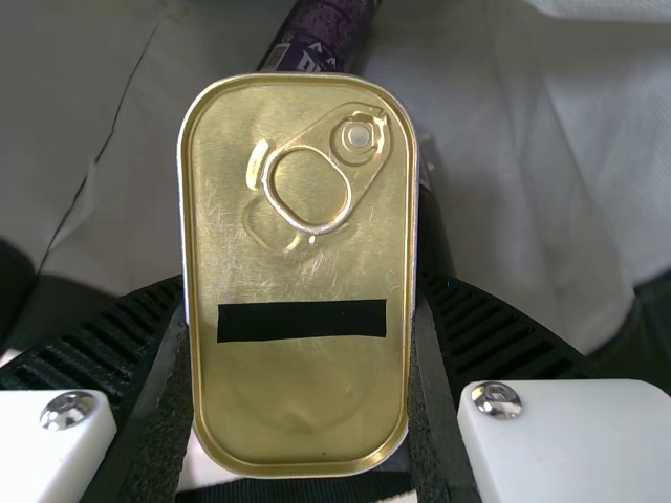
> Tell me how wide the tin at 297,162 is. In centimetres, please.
Somewhere near 5.3 centimetres.
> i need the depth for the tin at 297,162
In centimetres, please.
Looks like 9.3 centimetres.
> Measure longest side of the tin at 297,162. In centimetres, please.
About 9.4 centimetres, I think.
